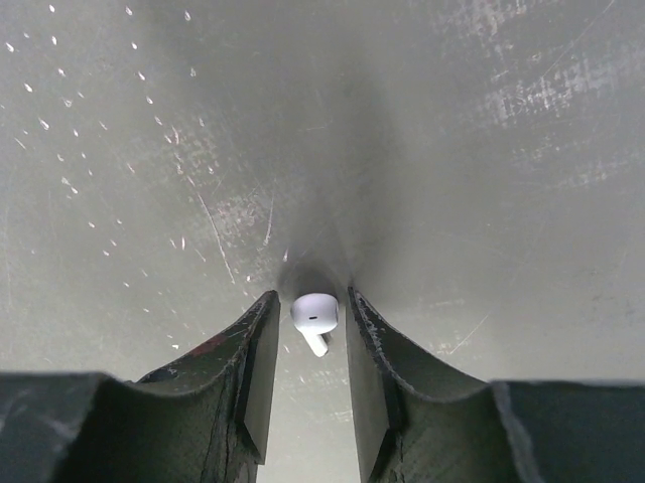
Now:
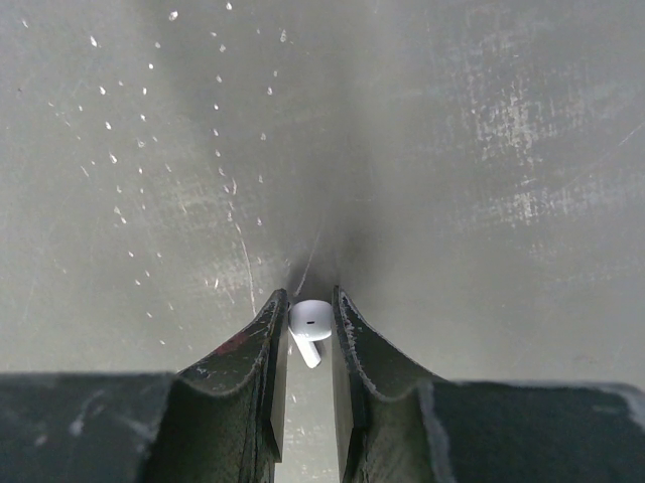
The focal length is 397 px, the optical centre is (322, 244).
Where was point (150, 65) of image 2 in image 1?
[51, 8]
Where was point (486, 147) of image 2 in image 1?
[443, 42]
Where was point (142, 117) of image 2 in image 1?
[60, 72]
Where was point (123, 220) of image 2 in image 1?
[74, 191]
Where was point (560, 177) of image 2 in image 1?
[536, 64]
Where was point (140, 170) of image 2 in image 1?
[75, 133]
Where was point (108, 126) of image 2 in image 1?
[28, 88]
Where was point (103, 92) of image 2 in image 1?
[10, 48]
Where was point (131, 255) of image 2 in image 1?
[92, 225]
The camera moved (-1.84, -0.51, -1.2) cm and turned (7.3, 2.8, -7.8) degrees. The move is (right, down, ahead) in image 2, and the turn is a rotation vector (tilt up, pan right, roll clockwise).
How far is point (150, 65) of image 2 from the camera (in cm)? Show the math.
Same point in image 1: (51, 8)
Lens distortion: small
Without the rotation = (51, 8) rotated by (-7.3, -2.8, 7.8) degrees = (72, 32)
Disparity in x = 72 − 150 = -78 px
Pixels from centre = 72 − 322 = -250 px
Depth = (focal length × move right − pixels from centre × move ahead) / disparity = (397 × (-1.84) − (-250) × (-1.2)) / (-78) = (-730.48 − 300) / (-78) = -1030.48 / (-78) = 13.2 cm
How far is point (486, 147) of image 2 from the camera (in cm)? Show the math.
Same point in image 1: (443, 42)
Lens distortion: small
Without the rotation = (443, 42) rotated by (-7.3, -2.8, 7.8) degrees = (438, 120)
Disparity in x = 438 − 486 = -48 px
Pixels from centre = 438 − 322 = 116 px
Depth = (focal length × move right − pixels from centre × move ahead) / disparity = (397 × (-1.84) − 116 × (-1.2)) / (-48) = (-730.48 − (-139.2)) / (-48) = -591.28 / (-48) = 12.3 cm
